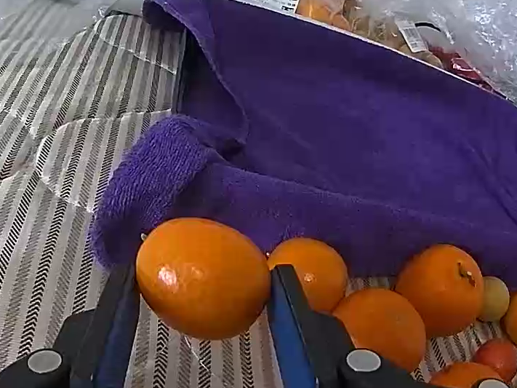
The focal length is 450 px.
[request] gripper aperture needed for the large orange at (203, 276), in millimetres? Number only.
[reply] 35
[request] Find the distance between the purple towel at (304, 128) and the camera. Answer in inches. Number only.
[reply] 10.8
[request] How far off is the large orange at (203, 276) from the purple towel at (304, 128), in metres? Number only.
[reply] 0.188
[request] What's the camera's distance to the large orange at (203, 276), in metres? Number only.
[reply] 0.105
